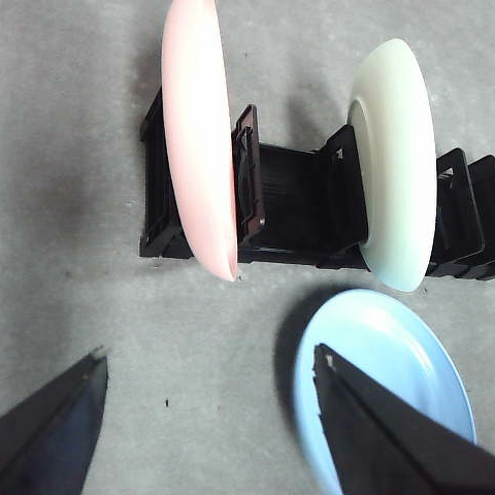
Operator: Guess how far the rack near (x=287, y=211) is from the lens.
Robot: 44 centimeters
Operator: Is the blue plate near (x=390, y=361) left or right of the robot hand?
Robot: Right
Operator: How far should the hand move laterally to line up with the rack near (x=287, y=211)?
Robot: Right by 7 centimeters
Operator: The blue plate near (x=390, y=361): still ahead of the fingertips after they advance 48 centimeters in the direction they face?
Robot: Nope
